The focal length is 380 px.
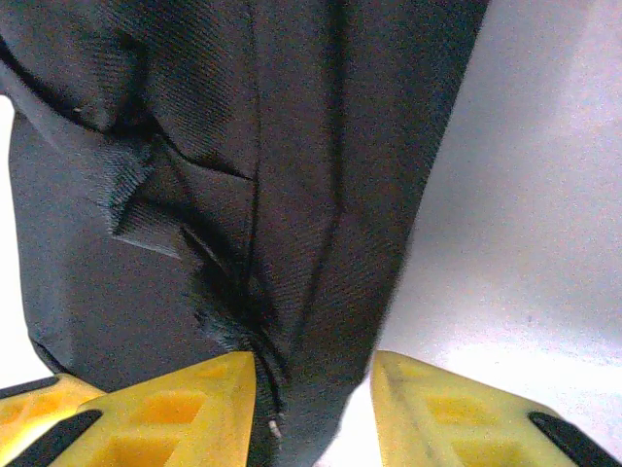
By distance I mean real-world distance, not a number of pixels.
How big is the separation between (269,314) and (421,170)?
59 mm

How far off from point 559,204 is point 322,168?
5.5cm

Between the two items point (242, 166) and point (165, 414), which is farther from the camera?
point (242, 166)

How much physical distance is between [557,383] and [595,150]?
2.38 inches

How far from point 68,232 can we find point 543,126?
0.710 feet

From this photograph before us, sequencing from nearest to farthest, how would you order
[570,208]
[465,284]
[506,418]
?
[506,418]
[570,208]
[465,284]

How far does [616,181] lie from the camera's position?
76 mm

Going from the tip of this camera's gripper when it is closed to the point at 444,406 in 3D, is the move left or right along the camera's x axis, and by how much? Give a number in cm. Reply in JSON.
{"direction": "right", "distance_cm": 2.4}

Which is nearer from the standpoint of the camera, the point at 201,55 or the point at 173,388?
the point at 173,388

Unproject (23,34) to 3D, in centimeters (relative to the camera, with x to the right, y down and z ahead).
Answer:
(-9.3, -6.5, 12.4)

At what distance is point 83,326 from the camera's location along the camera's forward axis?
217 millimetres

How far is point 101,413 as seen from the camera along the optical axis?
6.3 centimetres

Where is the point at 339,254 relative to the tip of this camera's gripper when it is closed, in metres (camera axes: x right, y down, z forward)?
(0.007, -0.028, 0.006)

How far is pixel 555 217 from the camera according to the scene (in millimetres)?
86

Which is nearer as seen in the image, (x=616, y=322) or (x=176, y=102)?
(x=616, y=322)

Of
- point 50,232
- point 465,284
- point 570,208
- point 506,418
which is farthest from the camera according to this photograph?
point 50,232

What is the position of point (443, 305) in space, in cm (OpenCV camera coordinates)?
(4.1, 2.2, 11.5)

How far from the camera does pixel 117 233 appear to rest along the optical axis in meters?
0.131

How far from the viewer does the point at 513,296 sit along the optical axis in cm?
9.9

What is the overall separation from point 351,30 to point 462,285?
7.3cm

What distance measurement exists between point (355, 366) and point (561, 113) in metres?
0.080

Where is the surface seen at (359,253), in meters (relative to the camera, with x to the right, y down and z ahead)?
(0.013, 0.006, 0.098)

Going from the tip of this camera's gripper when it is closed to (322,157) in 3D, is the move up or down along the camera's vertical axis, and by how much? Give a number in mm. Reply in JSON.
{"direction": "up", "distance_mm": 53}

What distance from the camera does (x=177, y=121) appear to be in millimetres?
114

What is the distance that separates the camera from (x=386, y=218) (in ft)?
0.307

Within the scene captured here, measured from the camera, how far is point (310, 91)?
0.300 feet

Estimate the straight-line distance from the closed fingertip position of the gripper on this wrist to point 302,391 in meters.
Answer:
0.022
